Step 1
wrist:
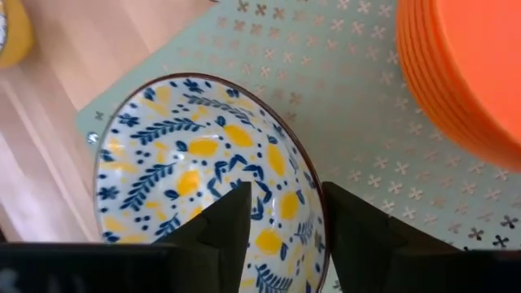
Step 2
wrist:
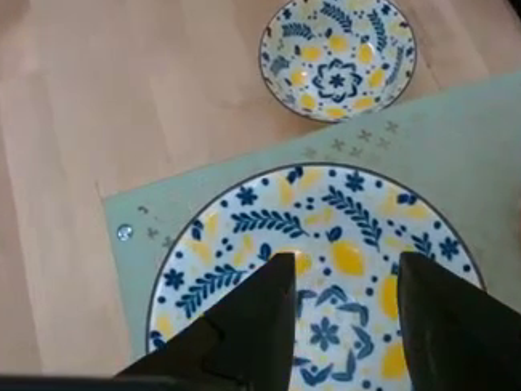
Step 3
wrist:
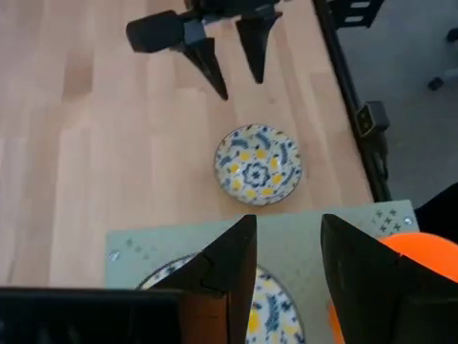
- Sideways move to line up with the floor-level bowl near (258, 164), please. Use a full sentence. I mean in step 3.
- The lateral shift required before the jaws line up with the floor-level bowl near (258, 164) is 0.002 metres left.
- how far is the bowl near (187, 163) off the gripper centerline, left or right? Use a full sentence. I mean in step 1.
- The side-to-side move that centers the gripper on the bowl near (187, 163) is 0.053 metres left.
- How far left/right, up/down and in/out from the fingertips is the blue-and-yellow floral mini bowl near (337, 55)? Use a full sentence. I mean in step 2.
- For the tool tip to get to the blue-and-yellow floral mini bowl near (337, 55), move it 0.032 metres right, 0.010 metres up and 0.369 metres forward.
